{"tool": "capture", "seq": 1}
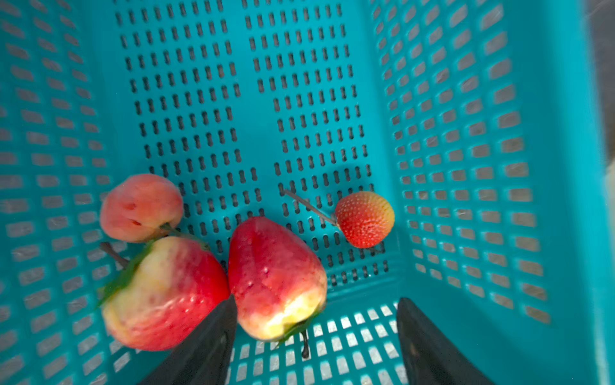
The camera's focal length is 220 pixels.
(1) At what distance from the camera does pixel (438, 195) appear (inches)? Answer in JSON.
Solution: {"answer_in": 5.6}
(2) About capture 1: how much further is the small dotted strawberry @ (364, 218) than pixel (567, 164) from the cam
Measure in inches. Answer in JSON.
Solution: {"answer_in": 2.3}
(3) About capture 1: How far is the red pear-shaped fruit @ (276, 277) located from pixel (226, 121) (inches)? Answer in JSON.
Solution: {"answer_in": 4.4}
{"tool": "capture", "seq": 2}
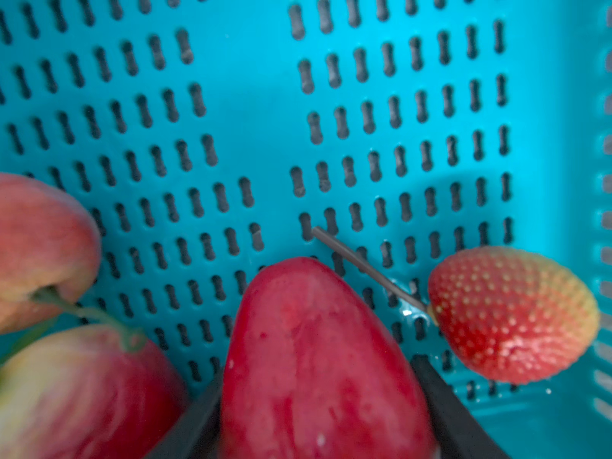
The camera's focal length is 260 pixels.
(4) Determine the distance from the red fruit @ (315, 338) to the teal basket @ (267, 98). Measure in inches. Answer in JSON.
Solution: {"answer_in": 2.7}
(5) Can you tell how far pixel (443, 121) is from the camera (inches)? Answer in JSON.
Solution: {"answer_in": 3.2}
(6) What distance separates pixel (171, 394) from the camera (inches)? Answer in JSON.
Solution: {"answer_in": 3.4}
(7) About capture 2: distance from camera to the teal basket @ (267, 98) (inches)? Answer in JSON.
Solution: {"answer_in": 3.3}
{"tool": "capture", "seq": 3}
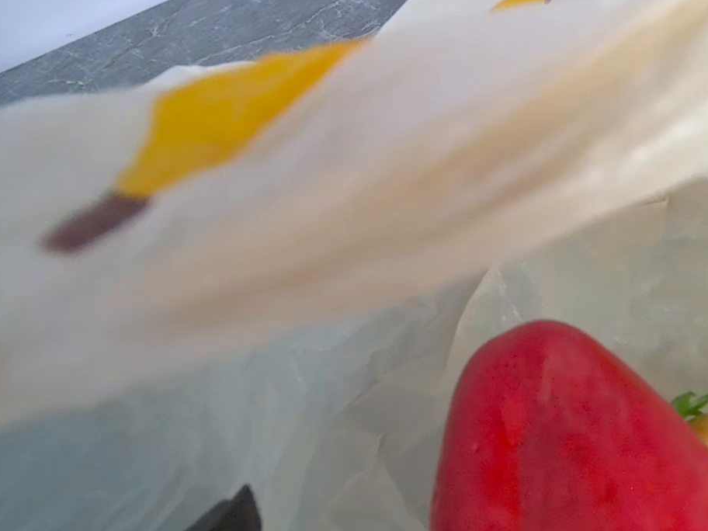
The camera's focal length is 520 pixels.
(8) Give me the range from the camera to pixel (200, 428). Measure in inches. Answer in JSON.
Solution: {"answer_in": 9.6}
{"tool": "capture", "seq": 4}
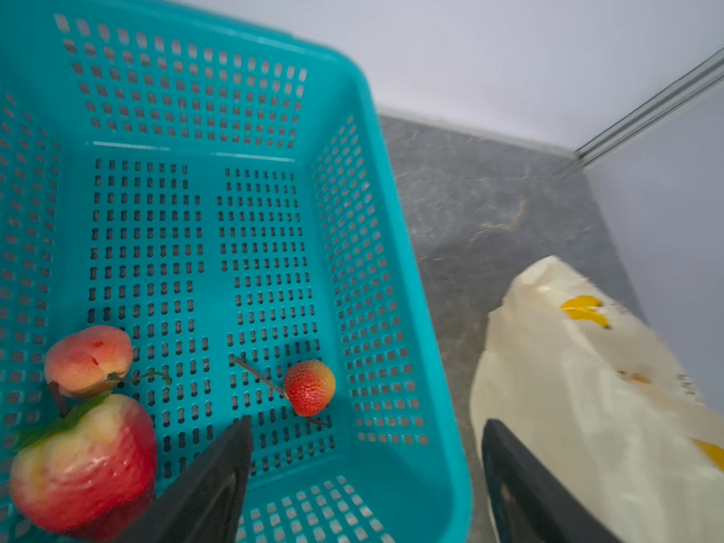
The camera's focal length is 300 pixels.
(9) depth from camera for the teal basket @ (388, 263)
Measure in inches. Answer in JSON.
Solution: {"answer_in": 9.1}
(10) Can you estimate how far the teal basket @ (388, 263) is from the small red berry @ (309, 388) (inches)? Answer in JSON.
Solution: {"answer_in": 4.2}
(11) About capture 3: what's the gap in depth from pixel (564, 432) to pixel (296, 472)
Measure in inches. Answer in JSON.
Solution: {"answer_in": 5.8}
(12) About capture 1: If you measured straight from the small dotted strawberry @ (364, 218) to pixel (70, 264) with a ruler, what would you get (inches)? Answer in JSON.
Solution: {"answer_in": 6.6}
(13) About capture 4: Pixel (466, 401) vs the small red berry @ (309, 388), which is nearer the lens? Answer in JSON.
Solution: {"answer": "small red berry @ (309, 388)"}
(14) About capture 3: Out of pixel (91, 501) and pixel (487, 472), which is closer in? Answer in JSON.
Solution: {"answer": "pixel (487, 472)"}
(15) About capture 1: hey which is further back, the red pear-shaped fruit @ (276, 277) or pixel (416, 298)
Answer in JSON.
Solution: {"answer": "pixel (416, 298)"}
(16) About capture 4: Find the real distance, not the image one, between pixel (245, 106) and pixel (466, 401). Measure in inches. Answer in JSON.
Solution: {"answer_in": 13.7}
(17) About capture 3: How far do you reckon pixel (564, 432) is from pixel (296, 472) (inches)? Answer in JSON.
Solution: {"answer_in": 6.5}
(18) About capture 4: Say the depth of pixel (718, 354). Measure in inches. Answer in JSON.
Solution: {"answer_in": 19.8}
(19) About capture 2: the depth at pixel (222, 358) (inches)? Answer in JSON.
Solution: {"answer_in": 4.0}
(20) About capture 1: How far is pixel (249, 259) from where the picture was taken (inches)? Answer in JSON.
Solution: {"answer_in": 5.3}
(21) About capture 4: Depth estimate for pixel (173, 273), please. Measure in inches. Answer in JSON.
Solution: {"answer_in": 9.8}
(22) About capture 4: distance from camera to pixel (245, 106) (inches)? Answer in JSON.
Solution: {"answer_in": 10.6}
